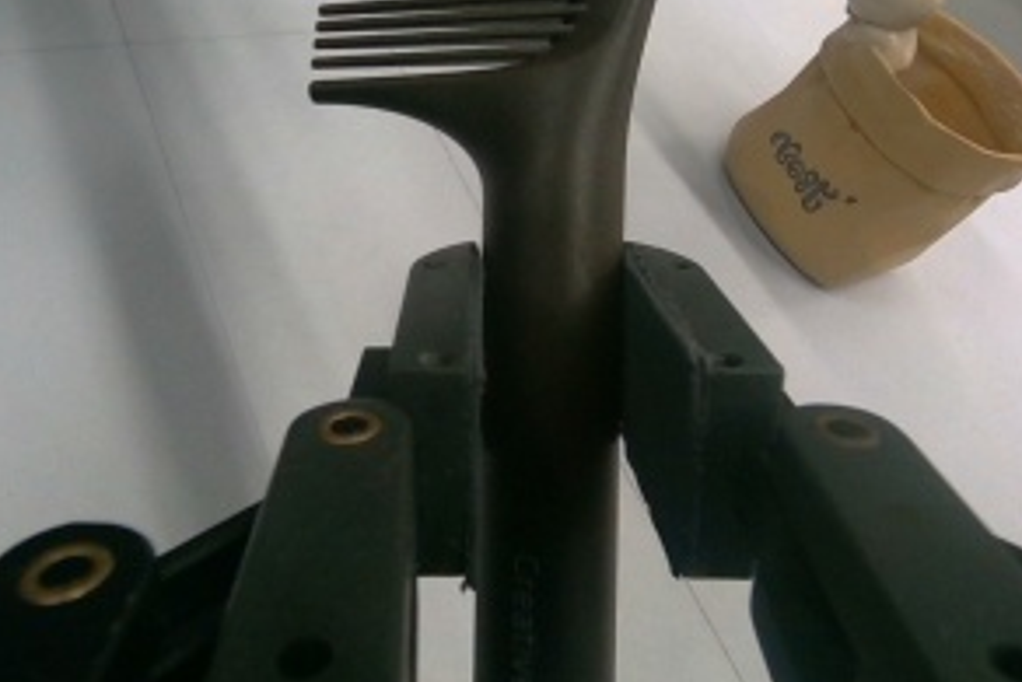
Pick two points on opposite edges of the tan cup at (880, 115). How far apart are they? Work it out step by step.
Real span ~ 7.5 cm
Endpoints: (825, 38), (957, 223)
Apparent span = sqrt((957 - 825)**2 + (223 - 38)**2) = 227 px
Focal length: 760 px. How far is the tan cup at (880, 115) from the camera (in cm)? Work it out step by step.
Depth = focal length * real span / apparent span = 760 * 7.5 / 227 = 25.1 cm
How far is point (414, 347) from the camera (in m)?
0.077
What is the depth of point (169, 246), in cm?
21.7
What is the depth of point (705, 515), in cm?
7.3
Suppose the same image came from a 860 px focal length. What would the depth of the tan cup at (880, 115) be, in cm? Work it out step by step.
Depth = focal length * real span / apparent span = 860 * 7.5 / 227 = 28.4 cm
